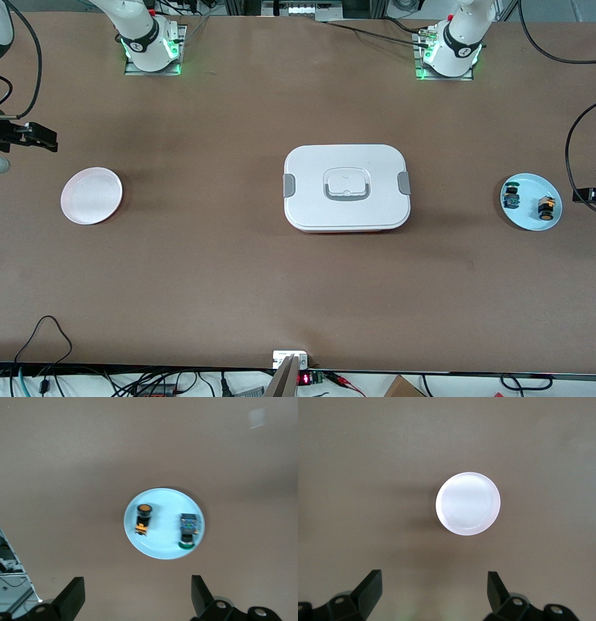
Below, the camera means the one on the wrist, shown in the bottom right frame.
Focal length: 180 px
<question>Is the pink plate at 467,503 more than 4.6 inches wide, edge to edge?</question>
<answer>yep</answer>
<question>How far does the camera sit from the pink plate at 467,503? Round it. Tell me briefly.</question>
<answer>From the viewpoint of this photo, the pink plate at 467,503 is 21 inches away.</answer>
